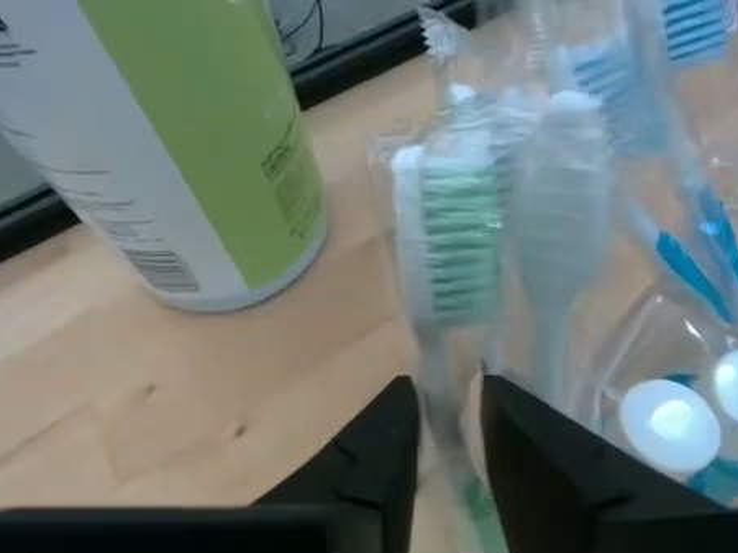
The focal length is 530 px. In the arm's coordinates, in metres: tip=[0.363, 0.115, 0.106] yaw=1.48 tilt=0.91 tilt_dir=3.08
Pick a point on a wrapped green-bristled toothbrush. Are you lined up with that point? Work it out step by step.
Wrapped green-bristled toothbrush: pixel (453, 246)
Going straight down, the gripper lands at: (444, 397)
Offset right in the picture ≈ 0.002 m
Offset up in the picture ≈ 0.021 m
Picture right, in the arm's axes = (cos(yaw), sin(yaw)) = (cos(1.48), sin(1.48)) = (0.091, 0.996)
Picture up, in the arm's axes = (-sin(yaw), cos(yaw)) = (-0.996, 0.091)
Move = offset right * picture right + offset up * picture up = 0.002 * (0.091, 0.996) + 0.021 * (-0.996, 0.091) = (-0.021, 0.004) m
New position = tip + move = (0.363, 0.115) + (-0.021, 0.004) = (0.342, 0.119) m
Distance to move = sqrt((-0.021)^2 + 0.004^2) = 0.021 m
Lined up (within 0.02 m)? 0.021 >= 0.02, so no
